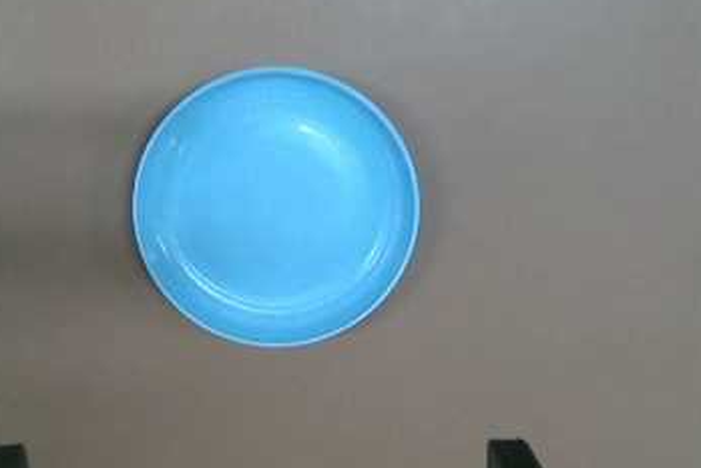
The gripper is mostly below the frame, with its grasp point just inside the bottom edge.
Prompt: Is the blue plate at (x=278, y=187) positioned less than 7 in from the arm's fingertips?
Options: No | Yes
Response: No

